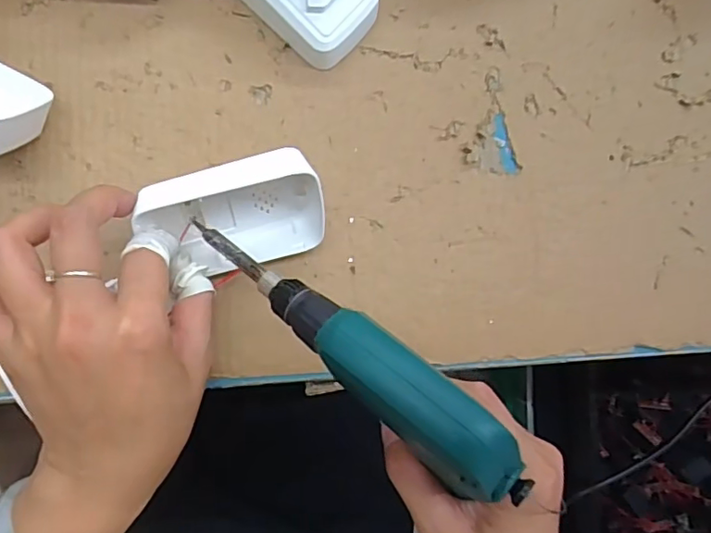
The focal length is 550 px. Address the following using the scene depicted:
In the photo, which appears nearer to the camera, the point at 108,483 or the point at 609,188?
the point at 108,483

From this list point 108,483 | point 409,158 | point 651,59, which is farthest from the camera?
point 651,59

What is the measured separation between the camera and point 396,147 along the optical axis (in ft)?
1.130

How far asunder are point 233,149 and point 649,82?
10.99 inches

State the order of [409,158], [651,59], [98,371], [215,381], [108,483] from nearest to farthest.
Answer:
[98,371] < [108,483] < [215,381] < [409,158] < [651,59]

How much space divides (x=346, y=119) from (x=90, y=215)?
6.70 inches

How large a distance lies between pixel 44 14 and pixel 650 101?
379mm

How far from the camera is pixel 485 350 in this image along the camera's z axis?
1.128 feet

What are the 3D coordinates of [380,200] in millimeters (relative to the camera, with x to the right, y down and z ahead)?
(14, -40, 339)

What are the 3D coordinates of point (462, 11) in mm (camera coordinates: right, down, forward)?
(66, -161, 363)

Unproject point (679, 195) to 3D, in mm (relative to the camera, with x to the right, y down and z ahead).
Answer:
(213, -46, 384)

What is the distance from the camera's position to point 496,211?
0.357 metres

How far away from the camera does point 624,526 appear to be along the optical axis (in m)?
0.926

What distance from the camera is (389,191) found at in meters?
0.341

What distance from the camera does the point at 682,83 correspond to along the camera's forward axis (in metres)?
0.391

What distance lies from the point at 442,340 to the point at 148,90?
227 millimetres

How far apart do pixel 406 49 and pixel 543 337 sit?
0.653 feet

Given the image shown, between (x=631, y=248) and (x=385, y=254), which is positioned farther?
(x=631, y=248)

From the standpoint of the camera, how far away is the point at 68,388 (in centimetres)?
21.0

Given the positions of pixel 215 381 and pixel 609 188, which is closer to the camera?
pixel 215 381

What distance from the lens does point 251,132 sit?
1.062ft

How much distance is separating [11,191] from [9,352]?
11.6 centimetres

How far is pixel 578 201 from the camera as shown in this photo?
14.47 inches
